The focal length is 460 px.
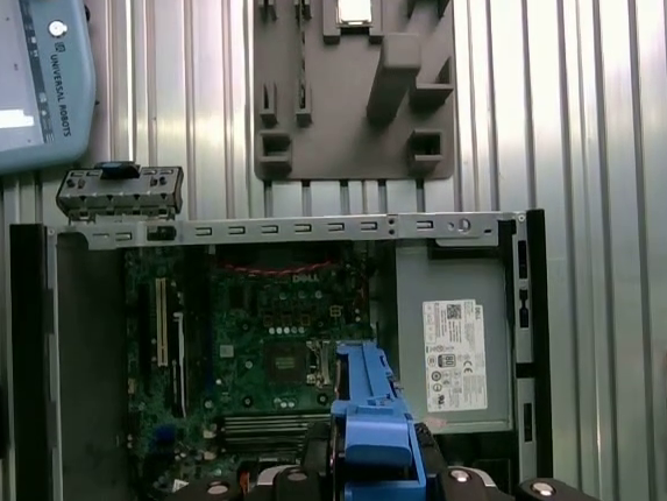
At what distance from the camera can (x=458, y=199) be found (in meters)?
0.482

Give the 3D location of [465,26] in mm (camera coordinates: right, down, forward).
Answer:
(140, -239, 489)

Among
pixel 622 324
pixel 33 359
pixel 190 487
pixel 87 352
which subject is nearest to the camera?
pixel 190 487

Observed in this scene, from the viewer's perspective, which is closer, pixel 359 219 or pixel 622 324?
pixel 359 219

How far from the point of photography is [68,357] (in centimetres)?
32.6

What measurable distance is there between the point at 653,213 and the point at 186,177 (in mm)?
496

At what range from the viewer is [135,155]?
1.572ft

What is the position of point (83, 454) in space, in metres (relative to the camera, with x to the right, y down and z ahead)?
(-0.192, 0.156, 0.350)

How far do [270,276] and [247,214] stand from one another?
70mm

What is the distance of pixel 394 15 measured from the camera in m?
0.478

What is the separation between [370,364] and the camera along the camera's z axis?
0.674 feet

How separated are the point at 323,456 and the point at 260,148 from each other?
0.360 metres

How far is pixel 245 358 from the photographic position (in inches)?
18.01

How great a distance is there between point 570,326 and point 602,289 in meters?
0.052

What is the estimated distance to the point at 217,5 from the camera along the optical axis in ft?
1.597

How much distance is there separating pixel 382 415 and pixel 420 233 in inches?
7.42

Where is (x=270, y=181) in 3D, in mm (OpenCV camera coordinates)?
(-65, -71, 479)

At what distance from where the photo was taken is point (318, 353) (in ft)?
1.493

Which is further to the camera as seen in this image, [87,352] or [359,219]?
[87,352]

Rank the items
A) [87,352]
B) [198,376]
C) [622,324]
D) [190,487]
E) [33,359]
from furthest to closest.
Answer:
[622,324] > [198,376] > [87,352] > [33,359] > [190,487]

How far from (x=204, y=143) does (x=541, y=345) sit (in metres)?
0.369

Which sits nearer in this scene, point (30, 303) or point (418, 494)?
point (418, 494)

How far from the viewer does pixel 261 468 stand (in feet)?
1.453
